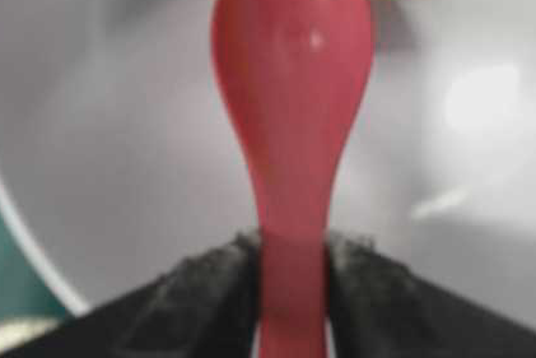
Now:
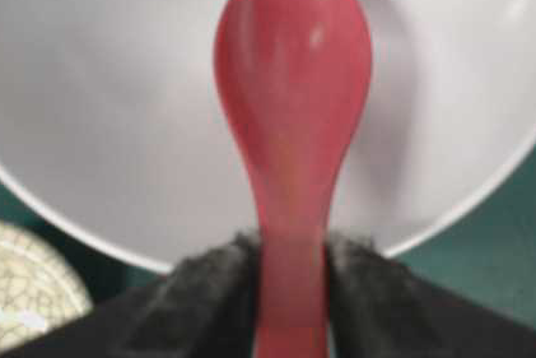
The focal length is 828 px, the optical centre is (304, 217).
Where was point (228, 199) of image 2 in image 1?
hidden
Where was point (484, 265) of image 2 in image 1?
out of view
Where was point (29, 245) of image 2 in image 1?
hidden
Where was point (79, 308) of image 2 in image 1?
out of view
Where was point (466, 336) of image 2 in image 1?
on the gripper
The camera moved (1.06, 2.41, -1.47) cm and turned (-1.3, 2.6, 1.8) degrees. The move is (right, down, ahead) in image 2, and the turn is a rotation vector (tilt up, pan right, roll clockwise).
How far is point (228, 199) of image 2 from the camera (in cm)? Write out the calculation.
In image 1: hidden, so can't triangulate
Estimated depth ≈ 21.6 cm
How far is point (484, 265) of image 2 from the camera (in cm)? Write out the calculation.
In image 1: out of view, so can't triangulate
Estimated depth ≈ 25.9 cm
